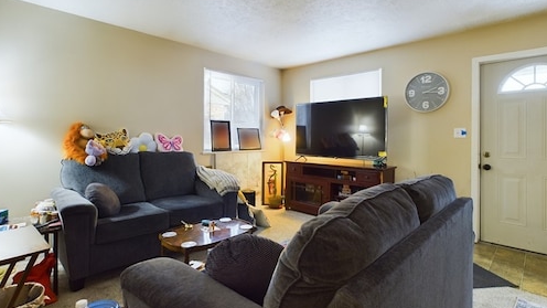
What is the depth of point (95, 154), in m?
3.182
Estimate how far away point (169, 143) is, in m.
4.027
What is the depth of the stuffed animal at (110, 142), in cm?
350.6
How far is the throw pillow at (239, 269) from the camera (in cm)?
111.0
